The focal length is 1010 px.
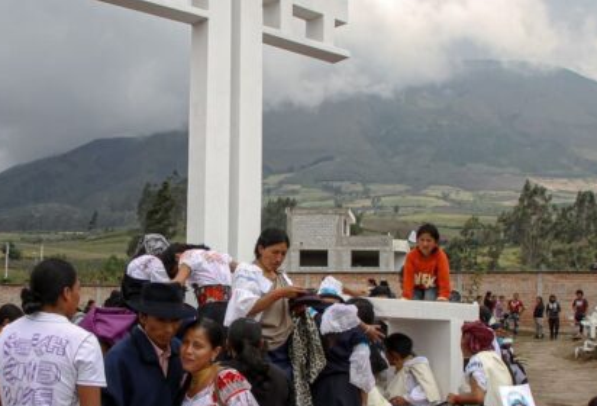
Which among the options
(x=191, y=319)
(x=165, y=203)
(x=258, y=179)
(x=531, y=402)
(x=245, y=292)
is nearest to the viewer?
(x=191, y=319)

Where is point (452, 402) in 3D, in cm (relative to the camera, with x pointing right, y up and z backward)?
(121, -156, -791)

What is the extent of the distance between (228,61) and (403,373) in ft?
10.5

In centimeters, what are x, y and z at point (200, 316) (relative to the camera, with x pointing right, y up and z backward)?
(-52, -60, -528)

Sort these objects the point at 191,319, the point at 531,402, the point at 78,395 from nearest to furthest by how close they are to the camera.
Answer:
the point at 78,395
the point at 191,319
the point at 531,402

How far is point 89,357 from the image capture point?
168 inches

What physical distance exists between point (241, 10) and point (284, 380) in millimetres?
4630

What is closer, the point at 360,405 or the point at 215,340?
the point at 215,340

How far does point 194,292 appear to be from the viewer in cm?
673

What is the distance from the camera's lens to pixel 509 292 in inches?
1134

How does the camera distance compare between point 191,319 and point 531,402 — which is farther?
point 531,402

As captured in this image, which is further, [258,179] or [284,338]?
[258,179]

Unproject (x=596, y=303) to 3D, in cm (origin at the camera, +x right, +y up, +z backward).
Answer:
(783, -267, -2682)

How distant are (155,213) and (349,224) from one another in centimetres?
905

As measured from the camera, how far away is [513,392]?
7331 millimetres

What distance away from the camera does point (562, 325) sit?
90.8ft

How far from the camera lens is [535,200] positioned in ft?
170

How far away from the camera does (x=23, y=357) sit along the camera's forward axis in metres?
4.23

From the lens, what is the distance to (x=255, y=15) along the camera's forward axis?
9276 millimetres

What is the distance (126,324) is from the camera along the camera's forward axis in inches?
228

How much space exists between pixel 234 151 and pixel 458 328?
2.57 meters

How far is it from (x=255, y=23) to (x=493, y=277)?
2095cm

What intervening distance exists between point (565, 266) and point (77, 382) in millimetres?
41334
